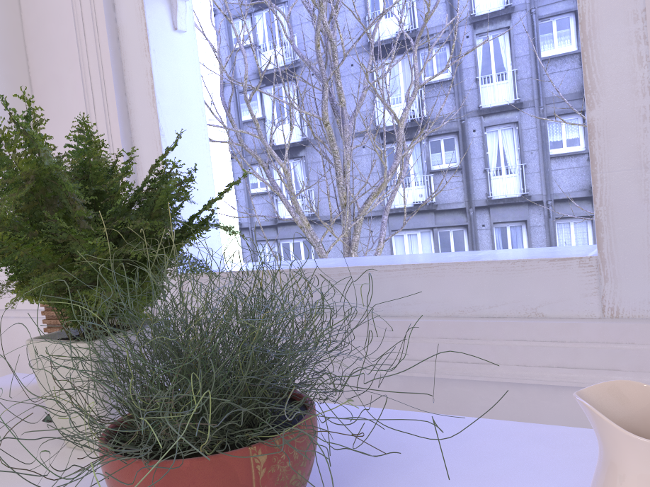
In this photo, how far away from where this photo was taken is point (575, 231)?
4241mm

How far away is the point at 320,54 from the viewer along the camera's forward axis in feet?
9.63

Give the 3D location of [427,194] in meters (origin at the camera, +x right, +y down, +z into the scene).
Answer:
(0.78, -0.37, 4.78)

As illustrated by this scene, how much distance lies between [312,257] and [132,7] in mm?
3887

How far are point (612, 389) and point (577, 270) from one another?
605mm

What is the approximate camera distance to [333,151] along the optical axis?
10.5 ft

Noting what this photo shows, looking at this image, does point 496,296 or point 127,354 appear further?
point 496,296

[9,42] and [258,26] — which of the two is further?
[258,26]

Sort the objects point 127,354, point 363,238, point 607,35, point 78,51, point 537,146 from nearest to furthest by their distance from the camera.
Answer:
point 127,354, point 607,35, point 78,51, point 537,146, point 363,238

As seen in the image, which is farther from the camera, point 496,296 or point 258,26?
point 258,26

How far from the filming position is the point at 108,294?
0.84m

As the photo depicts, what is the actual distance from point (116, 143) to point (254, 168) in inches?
158

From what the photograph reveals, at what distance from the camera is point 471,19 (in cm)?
445

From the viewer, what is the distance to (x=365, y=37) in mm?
4912

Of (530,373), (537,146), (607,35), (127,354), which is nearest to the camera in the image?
(127,354)

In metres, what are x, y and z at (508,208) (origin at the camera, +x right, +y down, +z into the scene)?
(1.30, -0.25, 4.47)

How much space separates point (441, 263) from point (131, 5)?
1049 millimetres

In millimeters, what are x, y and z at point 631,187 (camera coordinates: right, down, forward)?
(510, -94, 1045)

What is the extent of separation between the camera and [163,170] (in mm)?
928

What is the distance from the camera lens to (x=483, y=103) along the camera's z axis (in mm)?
4477

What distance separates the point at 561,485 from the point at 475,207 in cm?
404

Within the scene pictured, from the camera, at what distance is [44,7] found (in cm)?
175

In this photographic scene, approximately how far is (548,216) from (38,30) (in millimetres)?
3491
